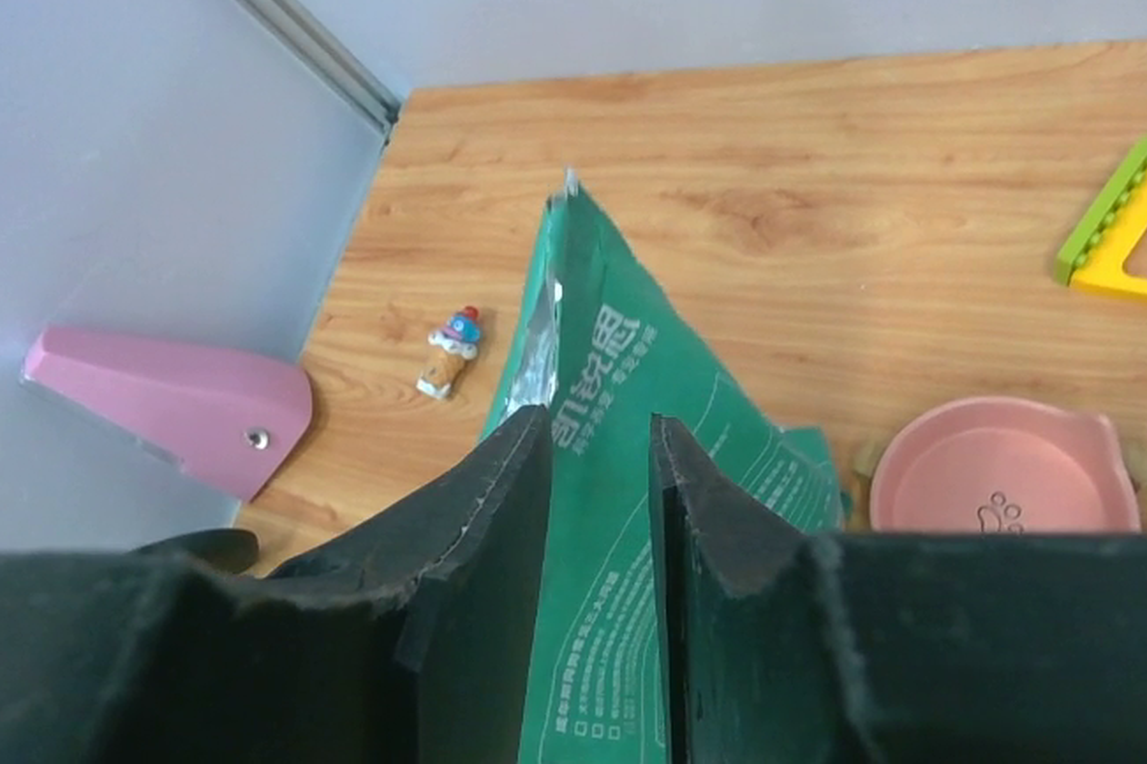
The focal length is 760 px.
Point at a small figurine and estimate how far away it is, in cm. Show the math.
Pixel: (455, 337)
Edges: (421, 389), (477, 312)
Span in the image = √((477 − 421)² + (389 − 312)²) = 95 px
True span ≈ 7.8 cm
Distance = focal length × true span / span in the image = 760 × 7.8 / 95 = 62.4 cm
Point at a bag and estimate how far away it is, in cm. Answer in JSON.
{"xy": [610, 359], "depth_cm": 17.6}
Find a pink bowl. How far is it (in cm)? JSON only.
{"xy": [1005, 463], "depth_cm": 42.5}
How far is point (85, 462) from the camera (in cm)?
61.6
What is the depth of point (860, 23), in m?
0.574
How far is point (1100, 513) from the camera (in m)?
0.397
